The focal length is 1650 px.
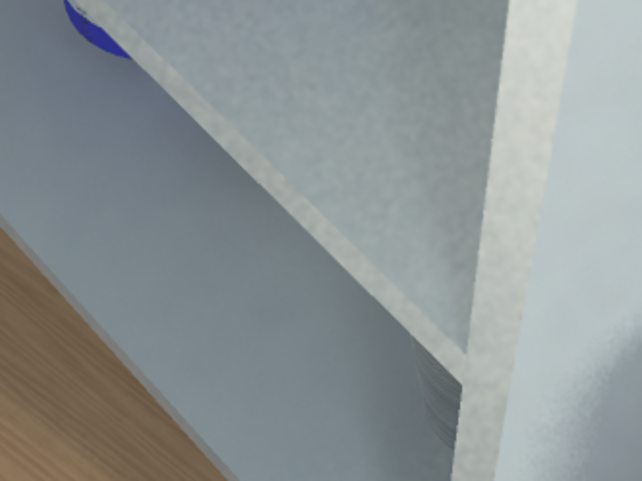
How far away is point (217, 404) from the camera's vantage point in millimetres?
539

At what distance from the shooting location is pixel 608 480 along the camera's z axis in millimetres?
410

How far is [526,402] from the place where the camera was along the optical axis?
1.064 feet

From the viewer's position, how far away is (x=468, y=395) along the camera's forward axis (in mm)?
330

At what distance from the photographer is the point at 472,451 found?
13.58 inches

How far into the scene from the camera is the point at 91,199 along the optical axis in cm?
58.6

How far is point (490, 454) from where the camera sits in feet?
1.110

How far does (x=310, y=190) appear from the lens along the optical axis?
343 millimetres

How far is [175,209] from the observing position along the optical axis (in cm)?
58.3
